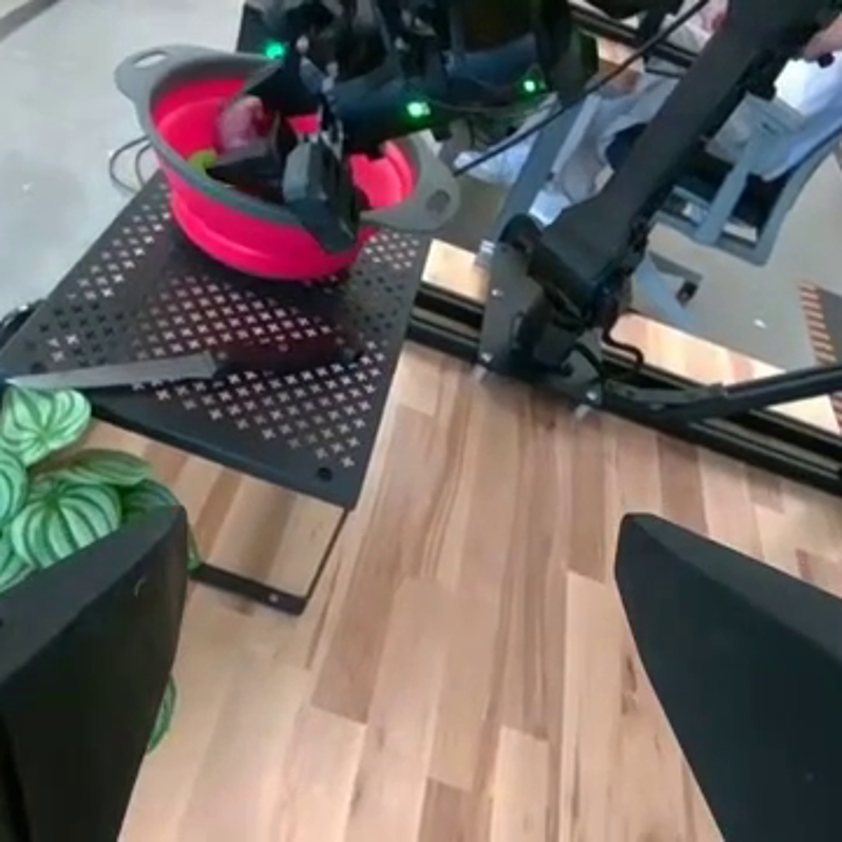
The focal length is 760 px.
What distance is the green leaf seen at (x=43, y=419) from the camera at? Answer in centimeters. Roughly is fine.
About 40 cm.
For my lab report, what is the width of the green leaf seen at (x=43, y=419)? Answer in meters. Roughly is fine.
About 0.05 m.
